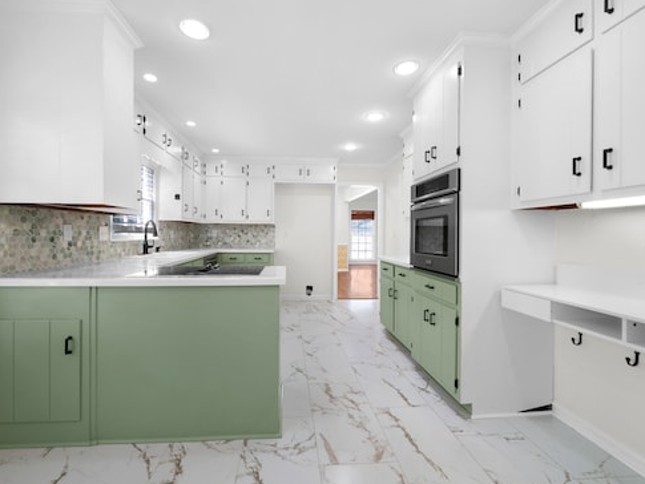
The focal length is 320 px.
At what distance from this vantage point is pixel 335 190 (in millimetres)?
5555

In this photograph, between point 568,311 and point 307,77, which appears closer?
point 568,311

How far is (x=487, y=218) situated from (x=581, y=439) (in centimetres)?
139

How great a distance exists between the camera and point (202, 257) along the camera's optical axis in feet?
12.6

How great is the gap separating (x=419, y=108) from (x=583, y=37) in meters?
1.18

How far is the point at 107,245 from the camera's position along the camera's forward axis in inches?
110

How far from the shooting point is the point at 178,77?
2.54 metres

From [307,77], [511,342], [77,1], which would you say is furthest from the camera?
[307,77]

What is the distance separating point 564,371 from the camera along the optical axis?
218cm

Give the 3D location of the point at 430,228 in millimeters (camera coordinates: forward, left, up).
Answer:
(2552, -835, 114)

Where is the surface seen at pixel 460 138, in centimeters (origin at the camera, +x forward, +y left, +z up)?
(214, -90, 68)

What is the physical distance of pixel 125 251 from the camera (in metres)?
3.13

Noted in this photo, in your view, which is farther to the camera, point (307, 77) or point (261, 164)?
point (261, 164)

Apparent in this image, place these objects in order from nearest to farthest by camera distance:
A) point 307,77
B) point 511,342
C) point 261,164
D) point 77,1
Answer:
point 77,1 → point 511,342 → point 307,77 → point 261,164

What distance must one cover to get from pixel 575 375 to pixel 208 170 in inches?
197

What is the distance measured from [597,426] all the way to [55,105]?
3.60m

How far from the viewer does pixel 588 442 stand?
1.97 metres

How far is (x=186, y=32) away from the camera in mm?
1967

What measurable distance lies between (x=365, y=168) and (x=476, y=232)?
13.0 feet

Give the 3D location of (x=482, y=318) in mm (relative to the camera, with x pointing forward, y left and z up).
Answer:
(2161, -1034, -496)

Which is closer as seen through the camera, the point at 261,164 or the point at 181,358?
the point at 181,358

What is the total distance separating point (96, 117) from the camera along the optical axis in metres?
1.74

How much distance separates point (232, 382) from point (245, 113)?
105 inches
